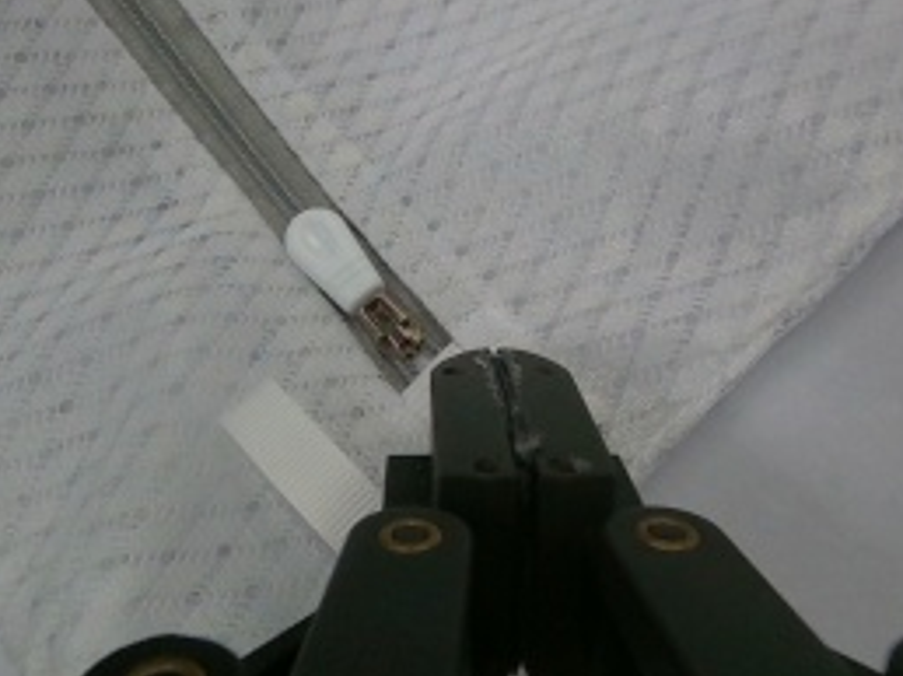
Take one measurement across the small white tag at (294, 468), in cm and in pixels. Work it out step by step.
Actual span ≈ 1.1 cm
Edges: (277, 486), (326, 436)
Span in the image = sqrt((326 - 277)^2 + (486 - 436)^2) = 70 px
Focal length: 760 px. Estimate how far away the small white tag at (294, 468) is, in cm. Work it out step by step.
Distance = focal length * actual span / span in the image = 760 * 1.1 / 70 = 11.9 cm
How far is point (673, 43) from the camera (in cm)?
13.4
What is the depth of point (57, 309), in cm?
14.4
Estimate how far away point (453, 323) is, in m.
0.125
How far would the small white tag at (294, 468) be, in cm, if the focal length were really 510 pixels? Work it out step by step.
Distance = focal length * actual span / span in the image = 510 * 1.1 / 70 = 8.0 cm
